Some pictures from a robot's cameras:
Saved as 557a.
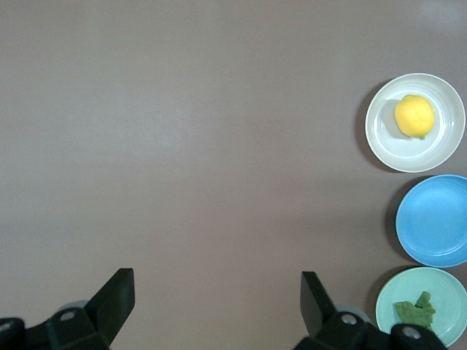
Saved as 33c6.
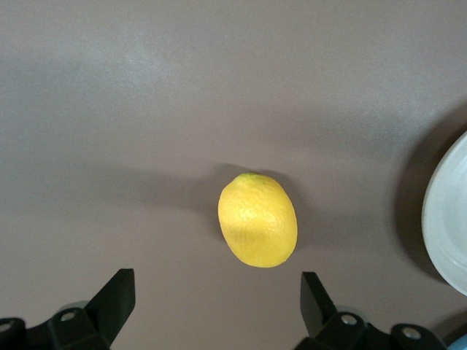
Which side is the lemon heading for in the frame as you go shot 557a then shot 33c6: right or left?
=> Left
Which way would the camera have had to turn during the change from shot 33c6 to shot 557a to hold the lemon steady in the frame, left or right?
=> Right
